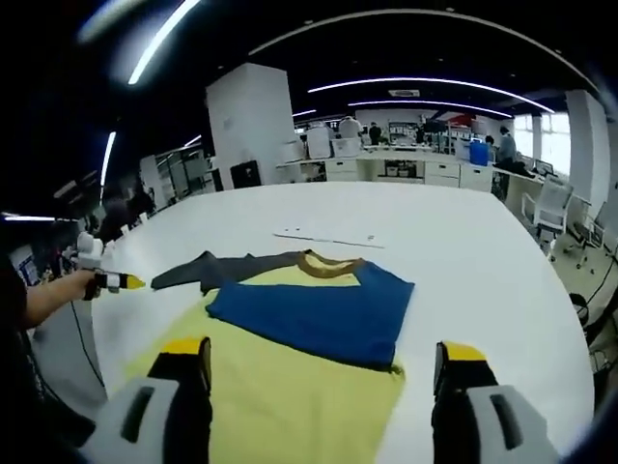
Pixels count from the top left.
Depth reading at point (425, 140)?
Options: 450 cm | 141 cm | 252 cm
Answer:
450 cm
What's the camera depth reading for point (366, 112)?
Options: 529 cm | 1087 cm | 2235 cm
Answer:
529 cm
Which of point (372, 191) and point (466, 272) is at the front, depth-wise?
Options: point (372, 191) | point (466, 272)
Answer:
point (466, 272)
